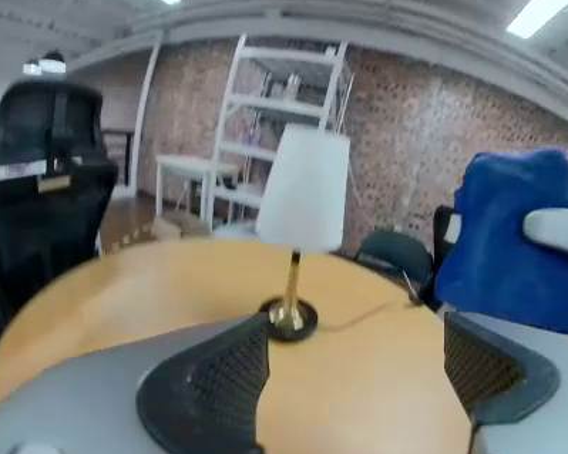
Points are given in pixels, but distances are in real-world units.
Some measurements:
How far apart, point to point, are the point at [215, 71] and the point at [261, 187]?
171.5 centimeters

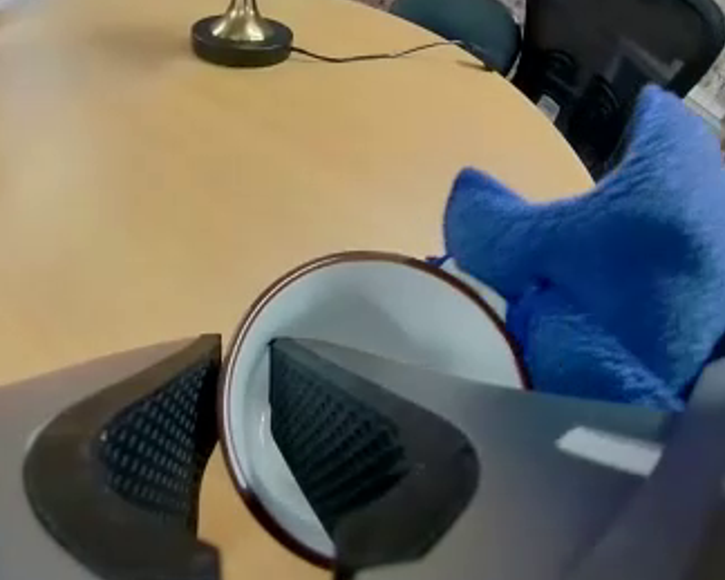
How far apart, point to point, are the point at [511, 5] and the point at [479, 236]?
235.8 centimeters

